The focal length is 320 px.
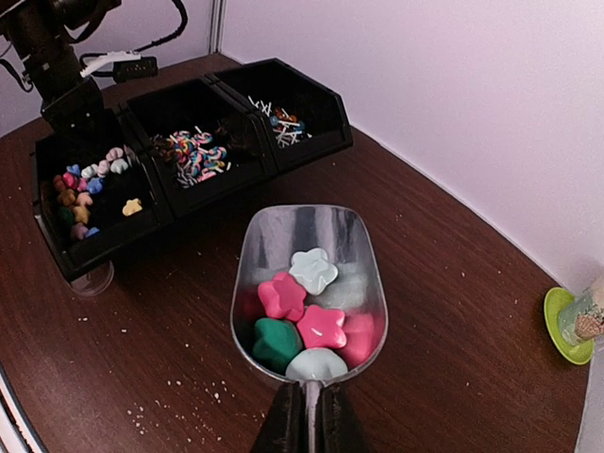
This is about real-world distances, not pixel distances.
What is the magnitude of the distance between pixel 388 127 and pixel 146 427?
24.41 inches

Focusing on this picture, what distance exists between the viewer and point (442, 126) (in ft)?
1.743

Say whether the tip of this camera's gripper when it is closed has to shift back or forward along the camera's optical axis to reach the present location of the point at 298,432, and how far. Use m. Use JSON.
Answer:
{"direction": "back", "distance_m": 0.025}

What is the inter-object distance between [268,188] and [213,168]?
0.120m

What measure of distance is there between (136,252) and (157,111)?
7.22 inches

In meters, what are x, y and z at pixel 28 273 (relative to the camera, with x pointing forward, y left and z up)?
(0.293, 0.349, -0.061)

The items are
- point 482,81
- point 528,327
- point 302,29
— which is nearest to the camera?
point 528,327

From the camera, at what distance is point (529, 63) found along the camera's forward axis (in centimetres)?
37.1

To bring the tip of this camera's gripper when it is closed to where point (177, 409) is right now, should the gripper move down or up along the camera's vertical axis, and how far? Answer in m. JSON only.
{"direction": "down", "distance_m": 0.125}

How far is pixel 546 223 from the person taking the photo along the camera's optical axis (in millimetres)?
473

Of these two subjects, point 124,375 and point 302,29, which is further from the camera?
point 302,29

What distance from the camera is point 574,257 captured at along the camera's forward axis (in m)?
0.456

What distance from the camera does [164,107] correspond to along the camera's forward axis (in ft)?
1.234

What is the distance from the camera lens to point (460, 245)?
485 millimetres

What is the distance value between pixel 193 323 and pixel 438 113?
1.688 ft

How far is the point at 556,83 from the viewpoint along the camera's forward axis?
0.357 meters

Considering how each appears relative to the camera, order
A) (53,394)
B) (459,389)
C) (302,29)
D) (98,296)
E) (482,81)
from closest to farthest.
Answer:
(53,394) < (98,296) < (459,389) < (482,81) < (302,29)

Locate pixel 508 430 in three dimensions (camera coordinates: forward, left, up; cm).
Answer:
(29.5, -26.0, -26.6)

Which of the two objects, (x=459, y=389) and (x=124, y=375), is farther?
(x=459, y=389)

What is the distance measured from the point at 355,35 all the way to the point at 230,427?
64.9cm

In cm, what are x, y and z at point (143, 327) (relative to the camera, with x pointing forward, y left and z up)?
(30.2, 17.5, -11.0)

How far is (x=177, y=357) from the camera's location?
29.2 cm

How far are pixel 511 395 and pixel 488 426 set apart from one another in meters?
0.062

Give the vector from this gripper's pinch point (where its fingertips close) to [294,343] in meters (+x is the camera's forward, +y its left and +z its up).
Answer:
(0.018, 0.006, 0.012)

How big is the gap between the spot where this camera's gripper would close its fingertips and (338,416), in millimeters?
24

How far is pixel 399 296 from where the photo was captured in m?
0.399

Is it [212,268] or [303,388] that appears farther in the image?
[212,268]
